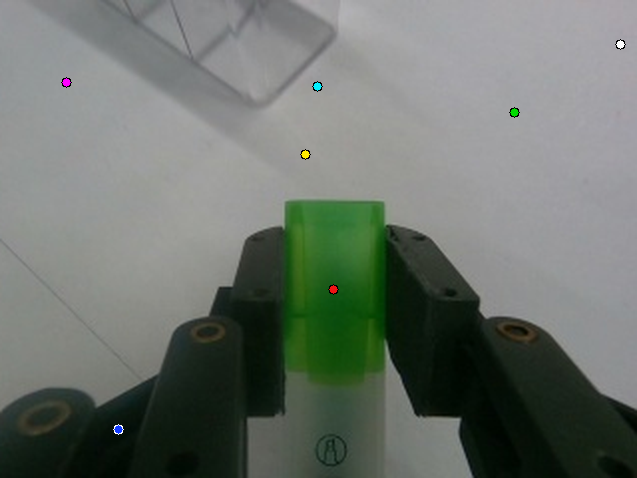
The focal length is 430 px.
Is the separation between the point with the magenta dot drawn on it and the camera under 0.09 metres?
no

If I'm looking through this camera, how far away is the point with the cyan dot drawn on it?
0.198 metres

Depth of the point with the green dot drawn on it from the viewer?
0.194 metres

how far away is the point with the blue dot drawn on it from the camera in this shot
0.061 metres

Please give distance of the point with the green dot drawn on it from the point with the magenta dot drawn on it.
0.207 metres

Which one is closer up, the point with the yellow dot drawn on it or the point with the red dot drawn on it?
the point with the red dot drawn on it

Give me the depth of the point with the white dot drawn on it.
0.207 metres

